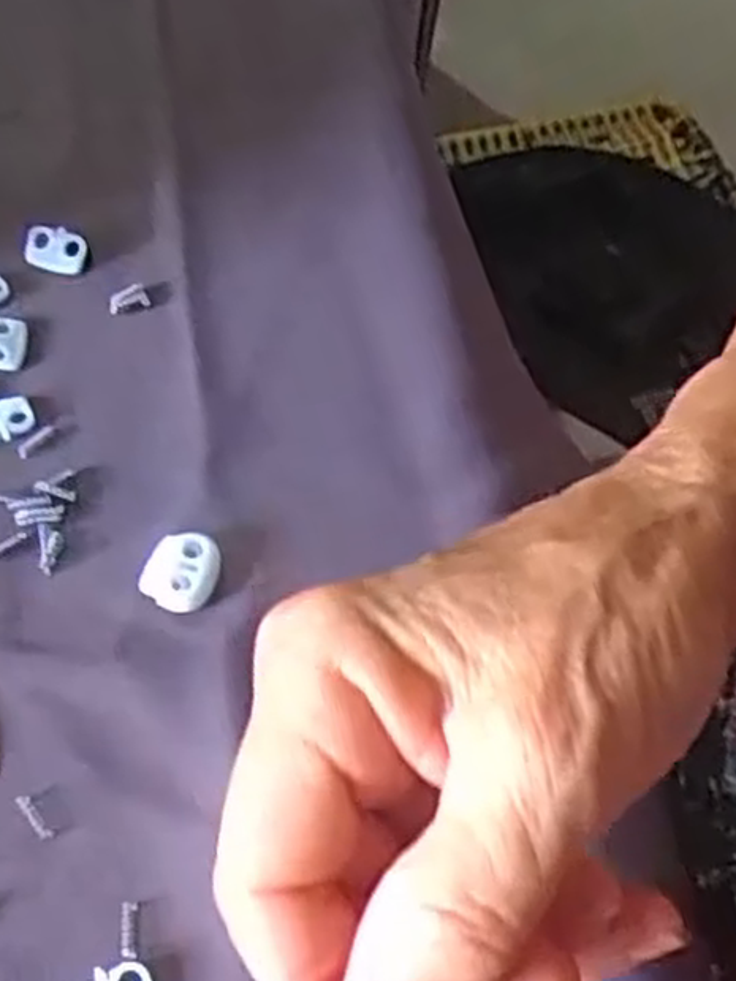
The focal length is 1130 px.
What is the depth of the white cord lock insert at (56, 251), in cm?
34.8
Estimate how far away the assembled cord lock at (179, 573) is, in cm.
29.4
